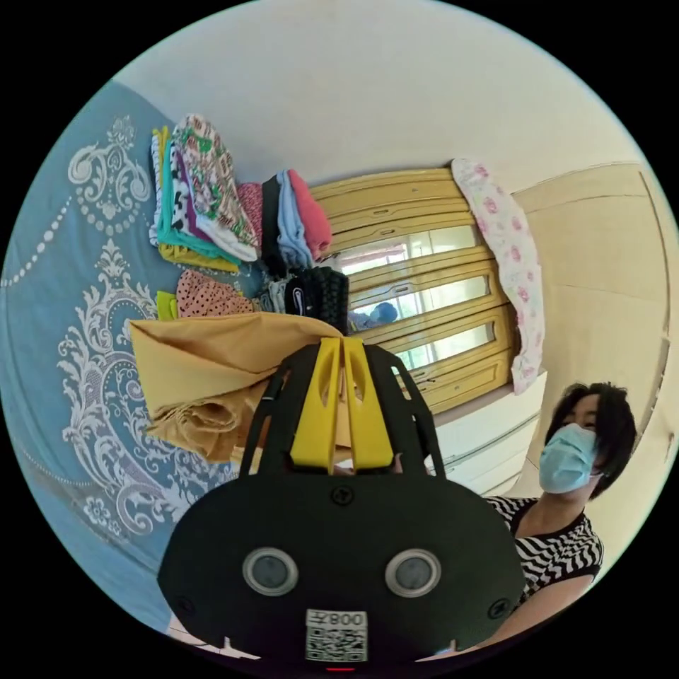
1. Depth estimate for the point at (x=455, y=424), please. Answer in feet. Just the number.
5.2
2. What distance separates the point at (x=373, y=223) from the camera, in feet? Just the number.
3.9
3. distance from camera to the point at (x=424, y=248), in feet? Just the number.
4.1
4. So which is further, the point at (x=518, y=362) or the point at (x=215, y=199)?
point at (x=518, y=362)
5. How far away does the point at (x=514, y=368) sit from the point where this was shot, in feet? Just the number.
4.8
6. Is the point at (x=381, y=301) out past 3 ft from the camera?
yes
